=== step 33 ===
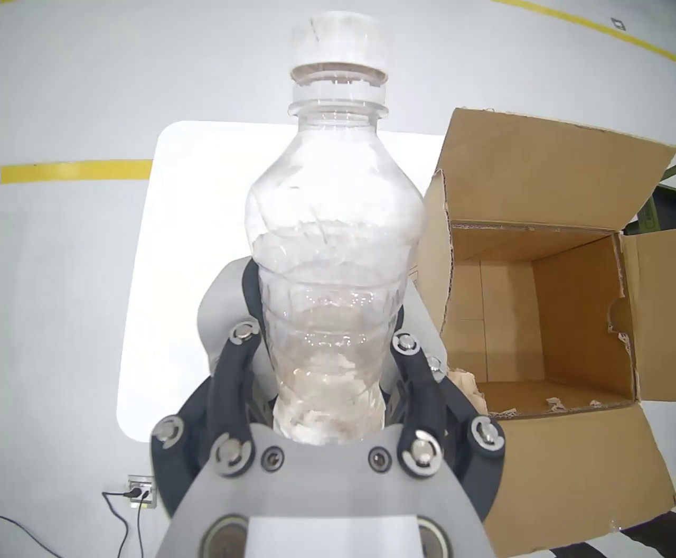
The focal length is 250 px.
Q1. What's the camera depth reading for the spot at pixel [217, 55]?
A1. 1.227 m

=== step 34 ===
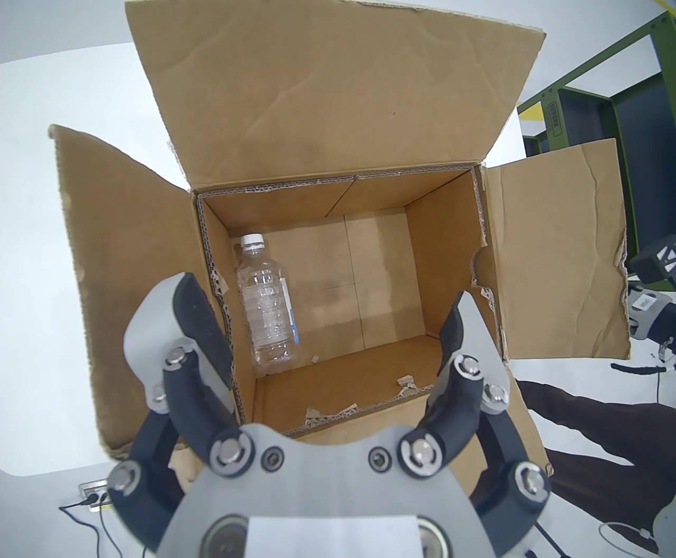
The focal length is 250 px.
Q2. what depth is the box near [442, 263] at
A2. 0.362 m

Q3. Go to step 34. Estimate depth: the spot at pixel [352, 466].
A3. 0.056 m

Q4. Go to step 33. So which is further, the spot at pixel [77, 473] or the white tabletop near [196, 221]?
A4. the spot at pixel [77, 473]

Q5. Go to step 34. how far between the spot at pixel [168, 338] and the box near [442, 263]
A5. 0.357 m

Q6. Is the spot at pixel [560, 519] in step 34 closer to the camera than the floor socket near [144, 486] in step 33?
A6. no

